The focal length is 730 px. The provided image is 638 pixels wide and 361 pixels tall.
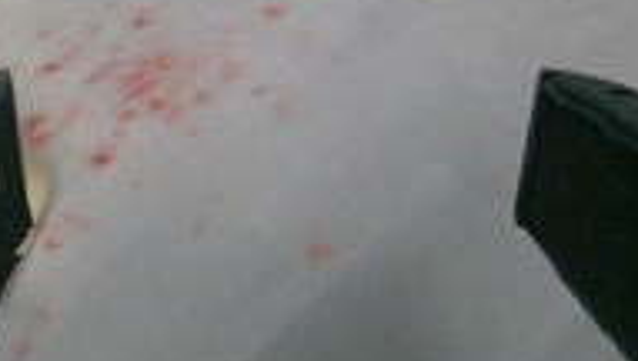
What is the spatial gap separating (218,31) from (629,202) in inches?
3.96

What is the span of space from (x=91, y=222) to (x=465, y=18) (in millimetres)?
89

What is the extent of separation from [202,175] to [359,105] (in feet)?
0.12

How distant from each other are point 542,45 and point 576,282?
2.41 inches

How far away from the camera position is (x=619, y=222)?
94 mm

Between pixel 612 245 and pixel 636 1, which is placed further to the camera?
pixel 636 1

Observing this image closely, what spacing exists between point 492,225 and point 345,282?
0.093 ft

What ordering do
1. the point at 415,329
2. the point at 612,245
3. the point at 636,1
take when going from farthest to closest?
1. the point at 636,1
2. the point at 415,329
3. the point at 612,245

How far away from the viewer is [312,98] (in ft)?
0.50

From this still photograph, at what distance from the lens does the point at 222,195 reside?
14.6 cm

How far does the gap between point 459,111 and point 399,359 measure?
0.162ft

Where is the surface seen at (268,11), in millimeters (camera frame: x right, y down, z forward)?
(-12, -38, 164)

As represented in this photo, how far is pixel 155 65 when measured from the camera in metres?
0.16

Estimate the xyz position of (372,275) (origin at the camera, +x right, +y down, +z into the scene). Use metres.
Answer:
(0.009, 0.017, 0.134)

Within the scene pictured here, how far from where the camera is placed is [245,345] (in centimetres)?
13.2

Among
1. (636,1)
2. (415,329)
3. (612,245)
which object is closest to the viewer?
(612,245)

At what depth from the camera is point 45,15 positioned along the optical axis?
0.17m

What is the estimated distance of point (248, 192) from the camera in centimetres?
14.5

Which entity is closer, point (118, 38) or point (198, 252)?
point (198, 252)

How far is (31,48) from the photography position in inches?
6.74

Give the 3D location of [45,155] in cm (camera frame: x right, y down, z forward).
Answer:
(-6.2, -0.6, 15.7)

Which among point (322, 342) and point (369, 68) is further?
point (369, 68)

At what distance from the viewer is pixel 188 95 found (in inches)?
6.21
